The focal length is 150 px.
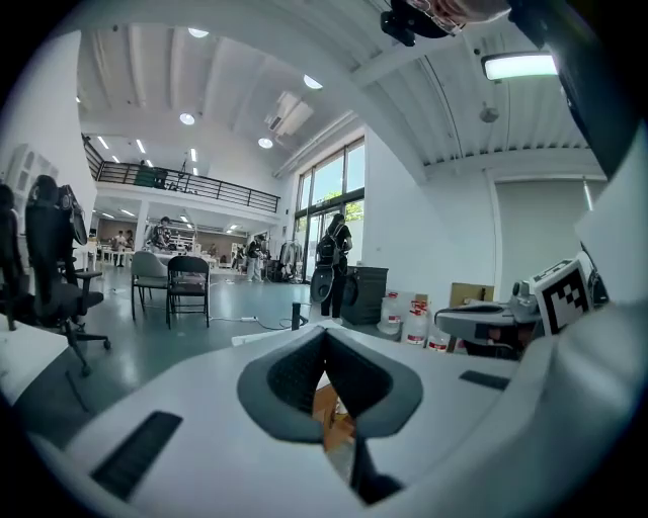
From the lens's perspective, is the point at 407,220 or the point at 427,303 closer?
the point at 427,303

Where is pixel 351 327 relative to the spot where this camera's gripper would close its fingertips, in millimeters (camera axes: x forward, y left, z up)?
(1805, -374, -904)

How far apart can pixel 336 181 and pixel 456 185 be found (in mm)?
3348

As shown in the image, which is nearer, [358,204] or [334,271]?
[334,271]

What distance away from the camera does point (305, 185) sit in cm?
578.3

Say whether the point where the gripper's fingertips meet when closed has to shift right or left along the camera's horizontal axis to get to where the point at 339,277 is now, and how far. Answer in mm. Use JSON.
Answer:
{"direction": "right", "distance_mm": 200}

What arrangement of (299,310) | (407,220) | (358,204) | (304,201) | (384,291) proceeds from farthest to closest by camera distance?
1. (304,201)
2. (358,204)
3. (407,220)
4. (384,291)
5. (299,310)

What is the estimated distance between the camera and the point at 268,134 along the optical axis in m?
4.673

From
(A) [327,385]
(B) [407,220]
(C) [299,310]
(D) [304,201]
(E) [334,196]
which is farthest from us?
(D) [304,201]

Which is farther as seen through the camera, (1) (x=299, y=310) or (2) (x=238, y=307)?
(2) (x=238, y=307)

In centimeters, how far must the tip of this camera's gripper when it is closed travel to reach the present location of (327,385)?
49.3

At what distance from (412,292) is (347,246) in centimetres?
128.1

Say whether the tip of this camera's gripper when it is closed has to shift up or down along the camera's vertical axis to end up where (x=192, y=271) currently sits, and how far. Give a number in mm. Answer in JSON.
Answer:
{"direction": "down", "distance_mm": 110}

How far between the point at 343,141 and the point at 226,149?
444.8cm

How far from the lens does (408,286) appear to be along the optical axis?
235.9cm

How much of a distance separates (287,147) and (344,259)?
529.3 cm

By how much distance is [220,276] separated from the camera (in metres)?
4.493

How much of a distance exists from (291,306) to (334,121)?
192.54 inches

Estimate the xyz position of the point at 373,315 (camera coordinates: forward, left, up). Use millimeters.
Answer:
(2050, -714, -851)

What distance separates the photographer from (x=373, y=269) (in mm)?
2101

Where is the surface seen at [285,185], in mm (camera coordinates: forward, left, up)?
(6326, 1698, 3136)

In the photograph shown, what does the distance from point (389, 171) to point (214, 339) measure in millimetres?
3778

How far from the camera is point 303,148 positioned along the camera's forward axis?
4607 mm

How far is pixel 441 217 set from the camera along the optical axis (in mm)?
1984

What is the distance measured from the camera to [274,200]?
635.1 cm

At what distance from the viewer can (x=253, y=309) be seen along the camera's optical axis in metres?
2.200

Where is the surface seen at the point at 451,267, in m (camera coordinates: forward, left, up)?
(1.859, -1.879, -0.171)
